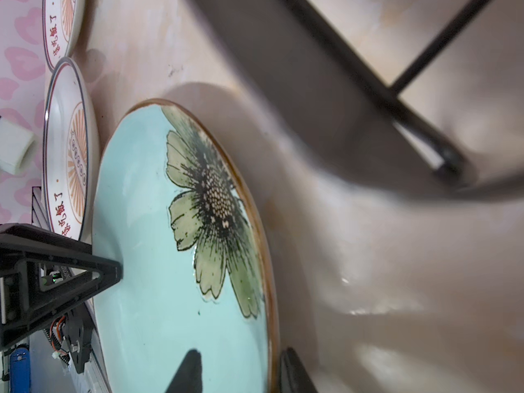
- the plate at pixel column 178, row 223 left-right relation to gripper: Left.
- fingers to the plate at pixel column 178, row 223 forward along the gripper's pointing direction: 74 mm.
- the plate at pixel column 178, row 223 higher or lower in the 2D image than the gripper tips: Higher.
